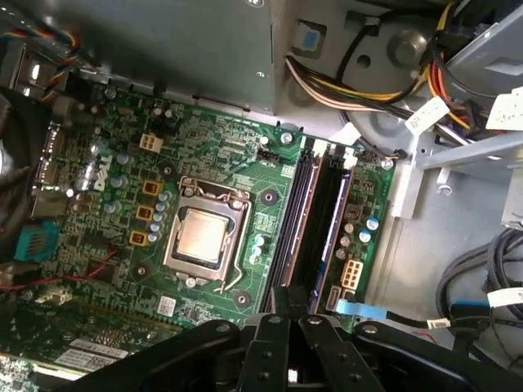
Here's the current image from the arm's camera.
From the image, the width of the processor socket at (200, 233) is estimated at five centimetres.
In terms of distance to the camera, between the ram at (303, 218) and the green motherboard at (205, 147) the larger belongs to the green motherboard.
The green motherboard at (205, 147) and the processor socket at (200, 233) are six centimetres apart.
